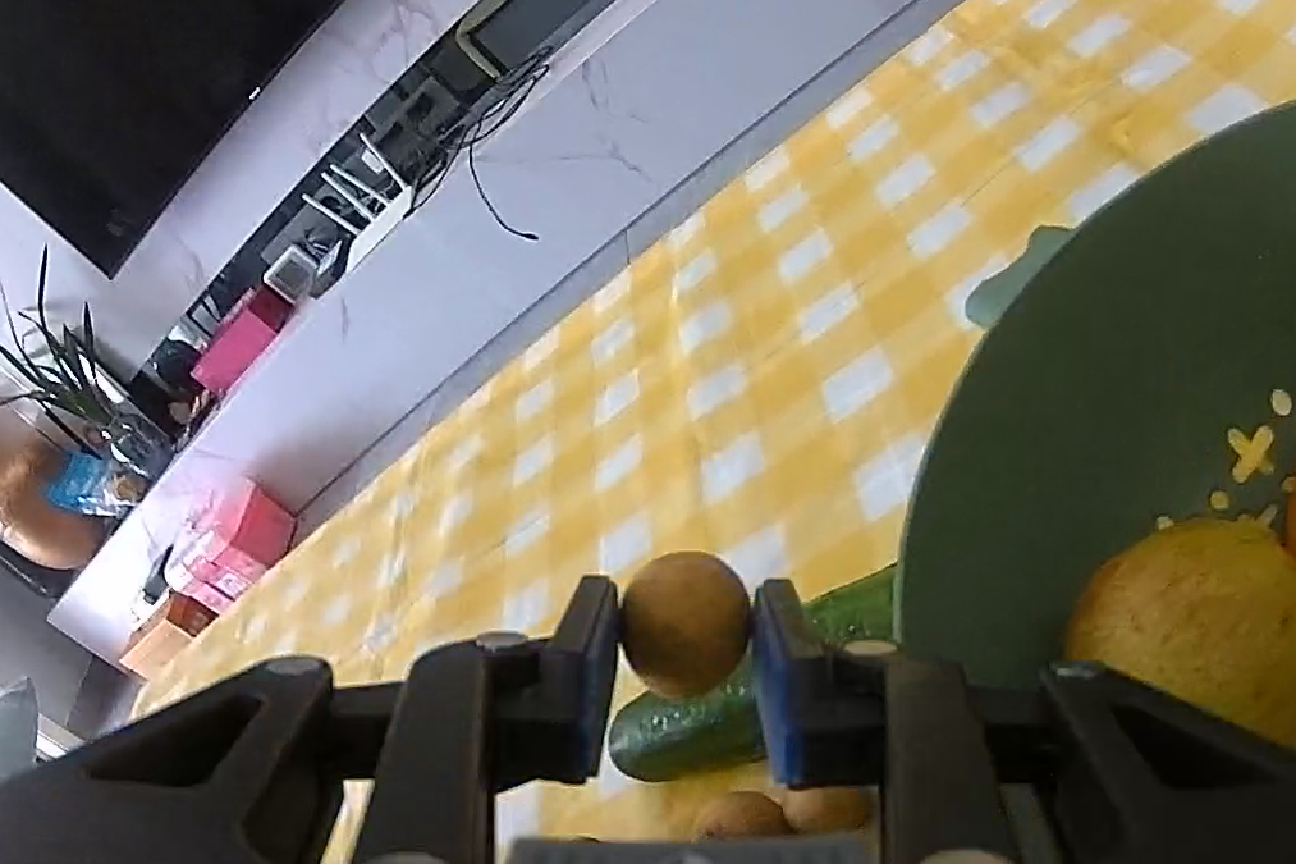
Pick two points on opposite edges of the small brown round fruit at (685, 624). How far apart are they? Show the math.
Actual span ≈ 2.0 cm
Edge pixels: (685, 552), (685, 696)
Span in pixels = 696 − 552 = 144 px
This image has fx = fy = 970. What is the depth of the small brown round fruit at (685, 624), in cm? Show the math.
Distance = focal length × actual span / span in pixels = 970 × 2.0 / 144 = 13.5 cm
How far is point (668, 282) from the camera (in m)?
0.55
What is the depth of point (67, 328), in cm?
204.3
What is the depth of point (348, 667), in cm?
51.2
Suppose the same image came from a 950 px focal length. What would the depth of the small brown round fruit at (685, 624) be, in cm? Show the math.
Distance = focal length × actual span / span in pixels = 950 × 2.0 / 144 = 13.2 cm
